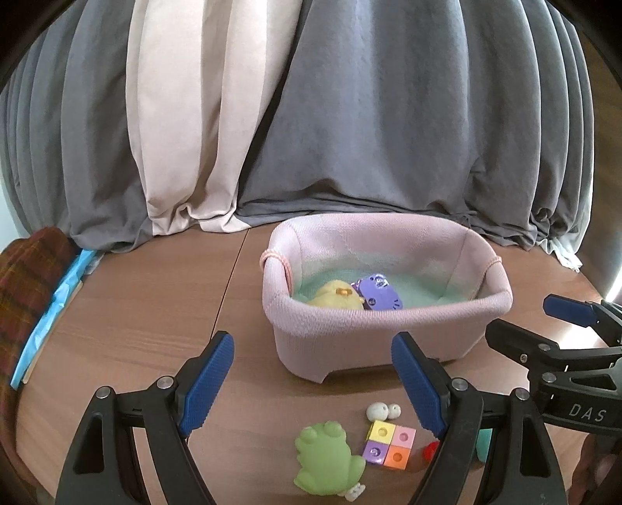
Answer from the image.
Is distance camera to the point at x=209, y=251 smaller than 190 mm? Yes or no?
No.
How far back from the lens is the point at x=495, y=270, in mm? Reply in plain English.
In this image, the depth of the point at x=495, y=270 is roughly 188 mm.
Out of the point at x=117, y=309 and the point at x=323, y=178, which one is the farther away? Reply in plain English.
Between the point at x=117, y=309 and the point at x=323, y=178, the more distant from the lens is the point at x=323, y=178.
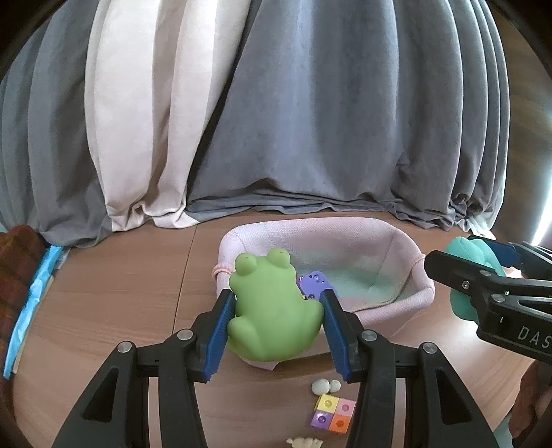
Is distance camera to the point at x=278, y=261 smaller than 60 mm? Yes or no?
No.
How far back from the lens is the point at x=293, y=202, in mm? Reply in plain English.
In this image, the depth of the point at x=293, y=202 is roughly 514 mm.
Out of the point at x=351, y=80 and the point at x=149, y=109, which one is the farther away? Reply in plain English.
Between the point at x=351, y=80 and the point at x=149, y=109, the more distant from the lens is the point at x=351, y=80.
